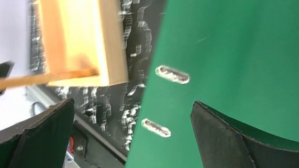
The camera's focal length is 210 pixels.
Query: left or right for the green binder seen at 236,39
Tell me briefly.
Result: It's right for the green binder seen at 236,39.
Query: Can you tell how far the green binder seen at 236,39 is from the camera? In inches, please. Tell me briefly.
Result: It's 8.1 inches away.
